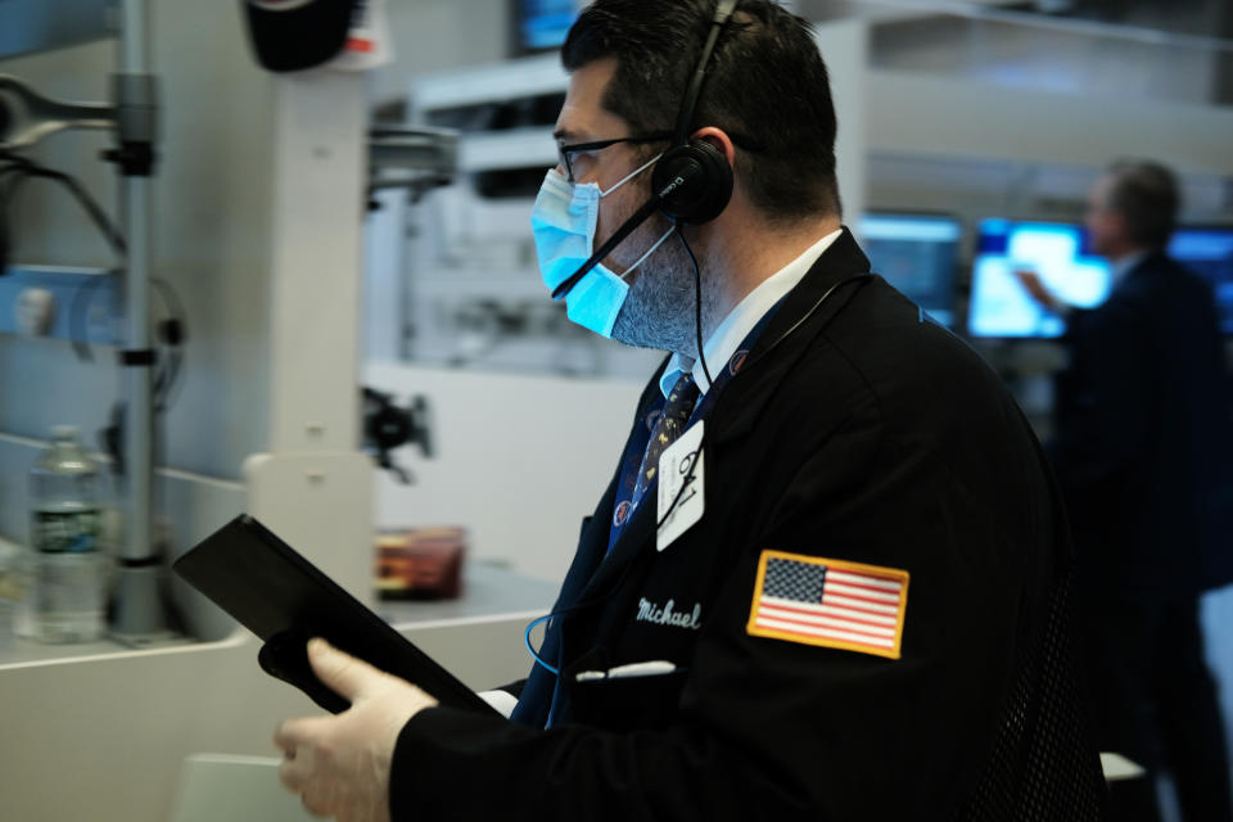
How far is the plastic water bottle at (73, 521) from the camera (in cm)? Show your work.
Endpoints: (67, 427), (67, 643)
True size: about 29.5 cm
Size in the image = 643 - 427 = 216 px
Focal length: about 1300 px
Distance from the camera = focal length * true size / size in the image = 1300 * 29.5 / 216 = 177.5 cm
